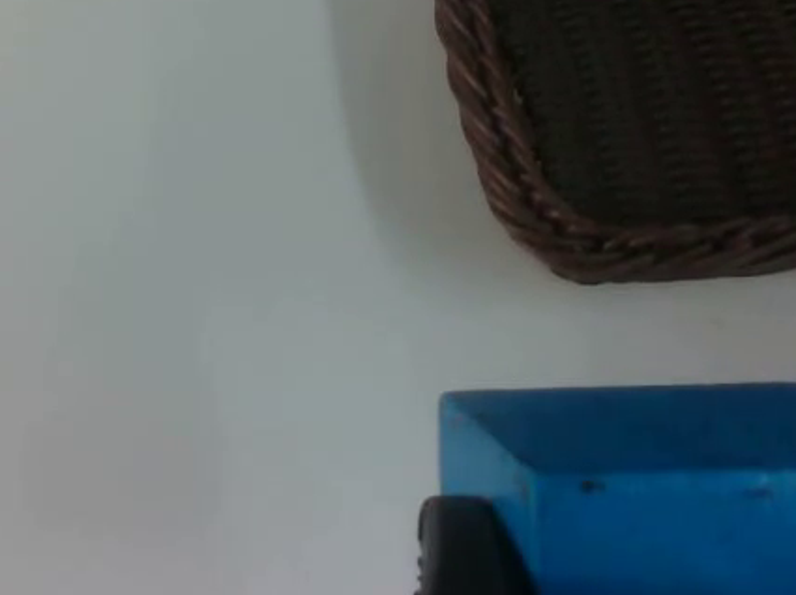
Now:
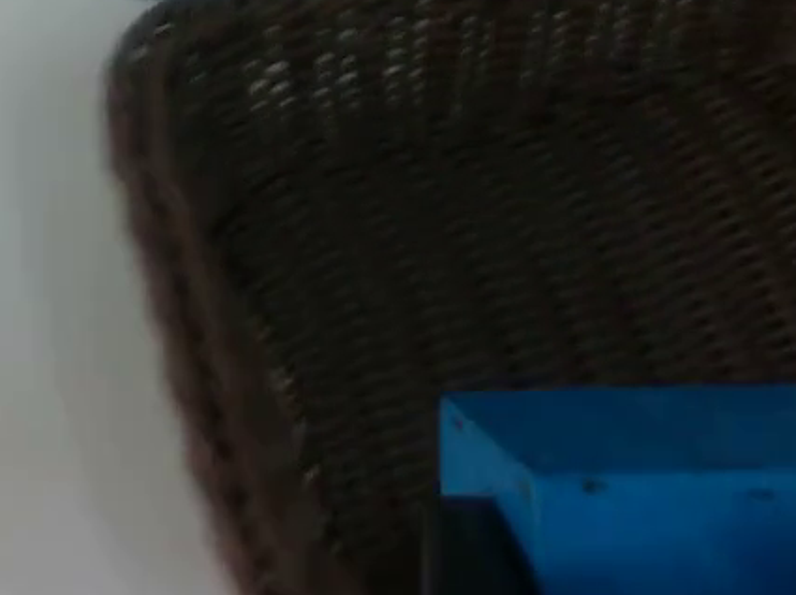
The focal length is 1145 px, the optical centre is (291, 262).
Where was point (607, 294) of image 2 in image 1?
out of view
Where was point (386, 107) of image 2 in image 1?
out of view
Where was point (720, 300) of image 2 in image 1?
out of view
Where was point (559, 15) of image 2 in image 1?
out of view
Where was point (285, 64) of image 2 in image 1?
out of view
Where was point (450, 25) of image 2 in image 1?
out of view
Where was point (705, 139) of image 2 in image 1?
out of view
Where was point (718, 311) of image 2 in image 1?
out of view
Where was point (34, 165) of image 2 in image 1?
out of view
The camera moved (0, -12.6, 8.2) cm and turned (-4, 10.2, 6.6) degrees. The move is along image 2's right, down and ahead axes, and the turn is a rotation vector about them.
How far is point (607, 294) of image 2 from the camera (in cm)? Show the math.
Match in image 1: out of view, so can't triangulate
Estimated depth ≈ 36.0 cm
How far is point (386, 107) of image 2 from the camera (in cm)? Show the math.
Match in image 1: out of view, so can't triangulate
Estimated depth ≈ 35.8 cm
